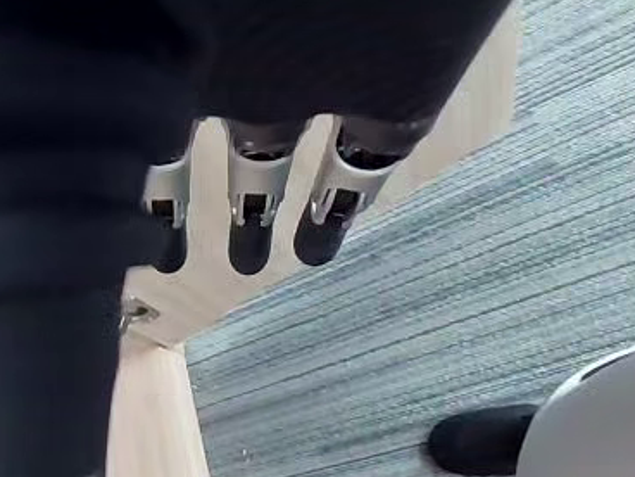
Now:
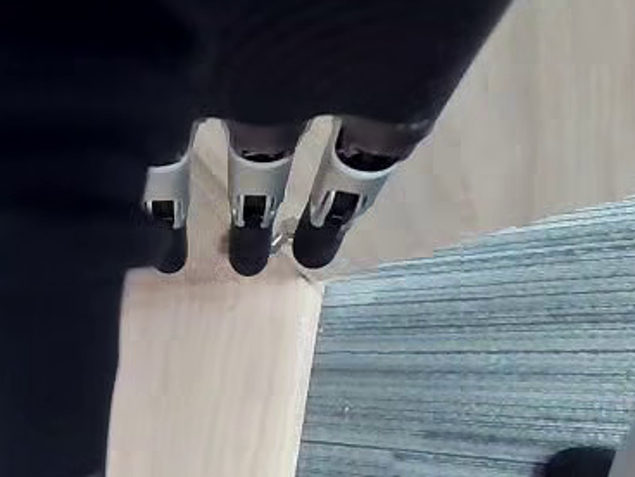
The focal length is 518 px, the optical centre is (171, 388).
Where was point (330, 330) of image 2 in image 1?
[203, 384]
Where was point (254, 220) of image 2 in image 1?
on the gripper
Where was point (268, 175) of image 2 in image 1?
on the gripper
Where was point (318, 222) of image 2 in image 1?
on the gripper
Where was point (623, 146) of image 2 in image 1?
hidden
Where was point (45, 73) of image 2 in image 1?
on the gripper
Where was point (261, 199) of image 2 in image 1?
on the gripper
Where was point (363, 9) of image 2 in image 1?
on the gripper
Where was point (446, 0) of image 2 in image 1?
on the gripper
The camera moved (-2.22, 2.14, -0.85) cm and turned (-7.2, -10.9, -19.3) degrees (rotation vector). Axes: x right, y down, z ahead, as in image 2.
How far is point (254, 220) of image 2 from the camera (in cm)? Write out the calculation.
Match in image 1: it moves with the camera, so can't triangulate
Depth by eye: about 16.9 cm
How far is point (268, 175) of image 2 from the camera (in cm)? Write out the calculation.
Match in image 1: it moves with the camera, so can't triangulate
Depth by eye: about 14.5 cm
